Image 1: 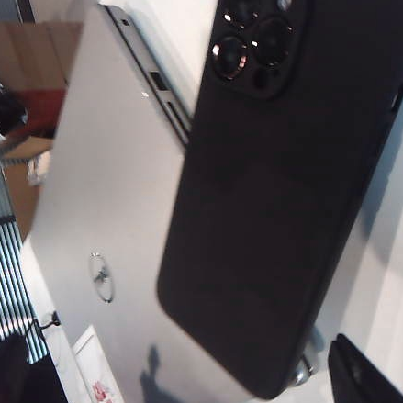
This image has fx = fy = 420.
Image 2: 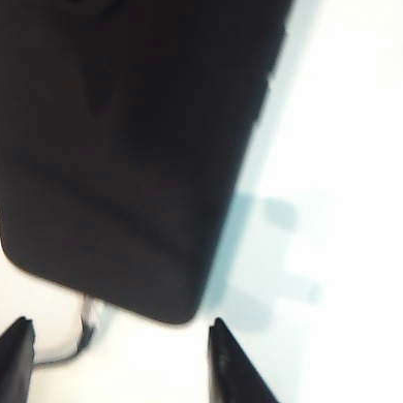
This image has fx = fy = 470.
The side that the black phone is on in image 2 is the left.
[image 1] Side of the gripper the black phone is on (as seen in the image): right
